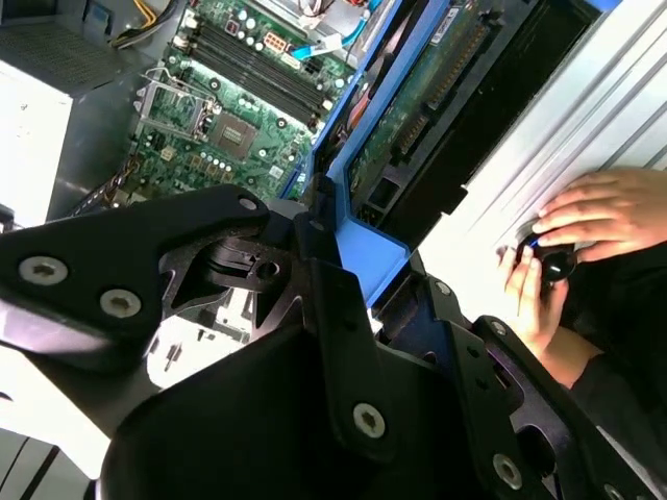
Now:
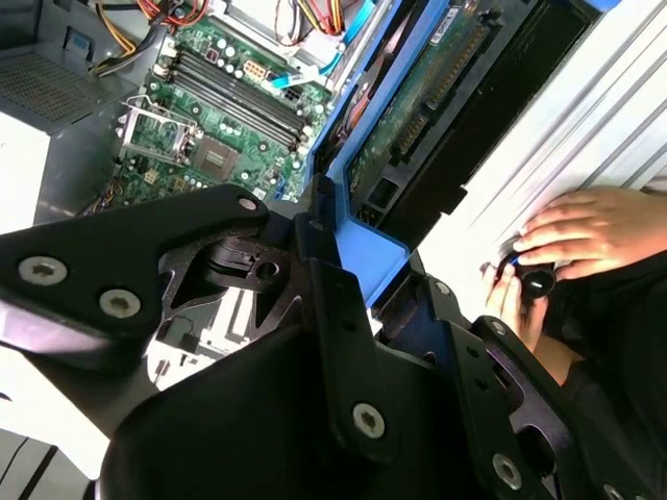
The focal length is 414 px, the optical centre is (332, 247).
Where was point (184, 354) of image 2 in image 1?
[202, 329]
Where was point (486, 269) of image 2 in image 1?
[504, 252]
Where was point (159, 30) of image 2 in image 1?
[180, 2]
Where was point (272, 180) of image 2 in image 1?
[290, 157]
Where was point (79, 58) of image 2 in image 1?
[98, 31]
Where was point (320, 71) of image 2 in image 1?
[343, 40]
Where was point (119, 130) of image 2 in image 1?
[137, 104]
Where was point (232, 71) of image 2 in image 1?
[253, 43]
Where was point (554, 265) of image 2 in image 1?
[575, 246]
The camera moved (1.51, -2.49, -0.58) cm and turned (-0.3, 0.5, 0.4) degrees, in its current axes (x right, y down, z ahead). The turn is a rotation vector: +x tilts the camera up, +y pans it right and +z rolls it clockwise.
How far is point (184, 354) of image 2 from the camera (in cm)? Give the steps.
In image 1: (202, 329)
Lens distortion: small
With the camera's turn undone = (202, 329) rotated by (0.3, -0.5, -0.4) degrees = (199, 328)
Shift in y = 328 - 354 = -26 px
Pixels from centre = 328 - 247 = 81 px
Depth = (focal length × move down - pixels from centre × move ahead) / shift = (414 × (-2.49) - 81 × (-0.58)) / (-26) = (-1030.86 - (-46.98)) / (-26) = -983.88 / (-26) = 37.8 cm
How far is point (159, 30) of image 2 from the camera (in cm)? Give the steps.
In image 1: (180, 2)
Lens distortion: small
With the camera's turn undone = (180, 2) rotated by (0.3, -0.5, -0.4) degrees = (174, -1)
Shift in y = -1 - 30 = -31 px
Pixels from centre = -1 - 247 = -248 px
Depth = (focal length × move down - pixels from centre × move ahead) / shift = (414 × (-2.49) - (-248) × (-0.58)) / (-31) = (-1030.86 - 143.84) / (-31) = -1174.7 / (-31) = 37.9 cm
